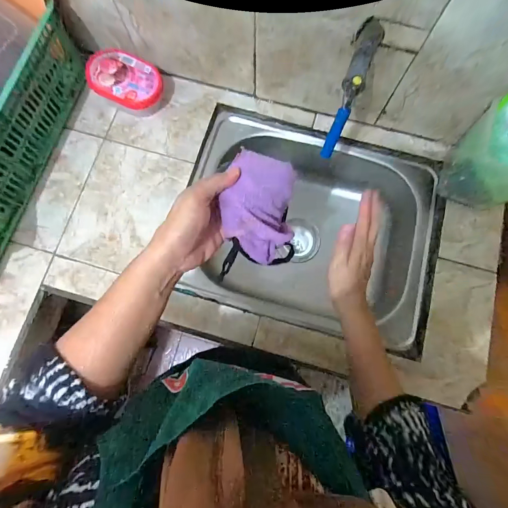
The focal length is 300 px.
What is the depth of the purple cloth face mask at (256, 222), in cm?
35.6
